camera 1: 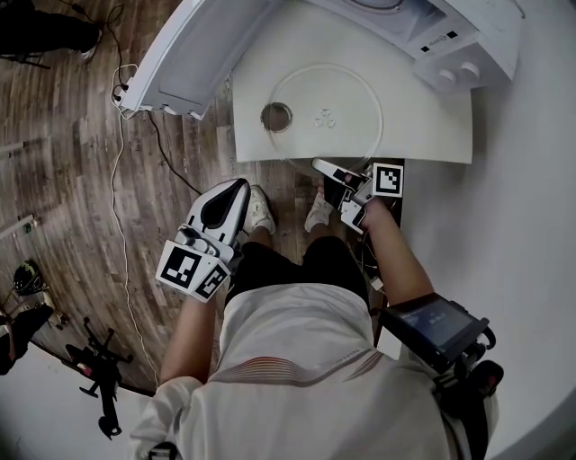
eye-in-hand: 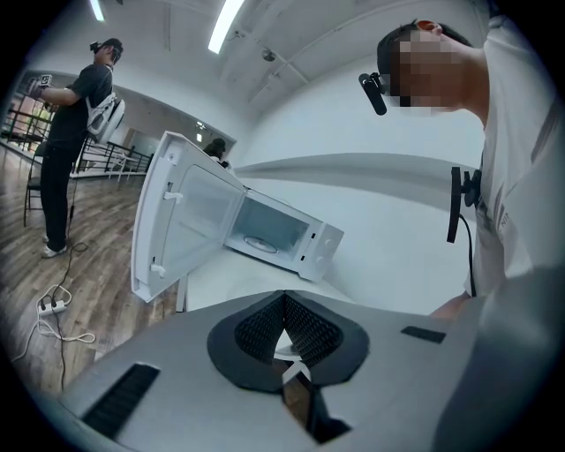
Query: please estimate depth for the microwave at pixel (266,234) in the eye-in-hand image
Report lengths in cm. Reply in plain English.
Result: Its depth is about 76.3 centimetres.
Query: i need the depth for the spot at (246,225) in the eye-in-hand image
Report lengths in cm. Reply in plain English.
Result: It's roughly 74.0 centimetres from the lens.
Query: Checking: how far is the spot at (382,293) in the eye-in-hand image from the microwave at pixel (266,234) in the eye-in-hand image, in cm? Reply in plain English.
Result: approx 69.0 centimetres
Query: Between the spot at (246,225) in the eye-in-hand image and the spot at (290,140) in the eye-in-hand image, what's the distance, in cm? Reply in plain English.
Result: Close to 107.5 centimetres.
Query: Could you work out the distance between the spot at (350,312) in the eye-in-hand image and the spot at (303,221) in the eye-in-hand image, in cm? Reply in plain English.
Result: Best guess: 47.0 centimetres.
